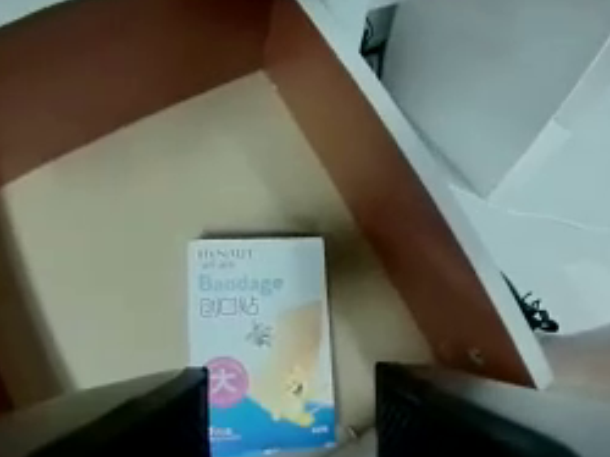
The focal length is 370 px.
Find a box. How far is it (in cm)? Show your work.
Location: (259, 340)
Opposite edges: (188, 353), (329, 342)
Size in pixels = sqrt((329 - 188)^2 + (353 - 342)^2) = 141 px
Actual size: about 8.7 cm
Depth = focal length * actual size / size in pixels = 370 * 8.7 / 141 = 22.8 cm
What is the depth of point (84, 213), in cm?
23.6
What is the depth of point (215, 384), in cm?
20.3
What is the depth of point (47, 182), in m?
0.237
